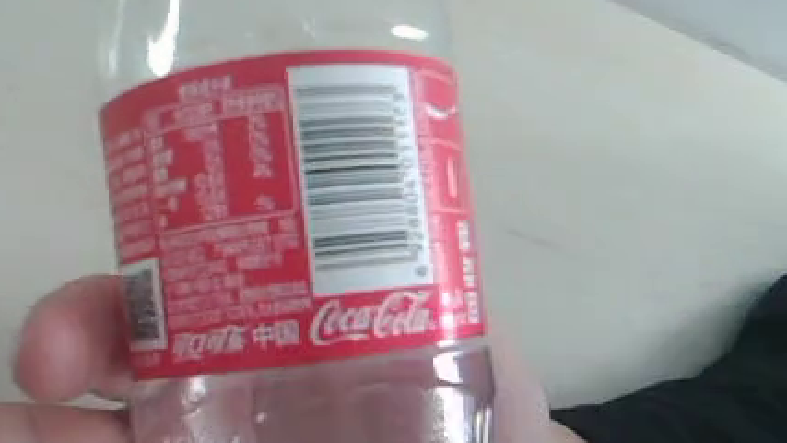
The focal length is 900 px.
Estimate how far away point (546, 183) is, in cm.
37.2
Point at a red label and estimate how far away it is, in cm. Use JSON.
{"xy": [290, 189], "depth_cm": 12.1}
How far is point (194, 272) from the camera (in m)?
0.12
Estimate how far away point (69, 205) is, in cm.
25.3
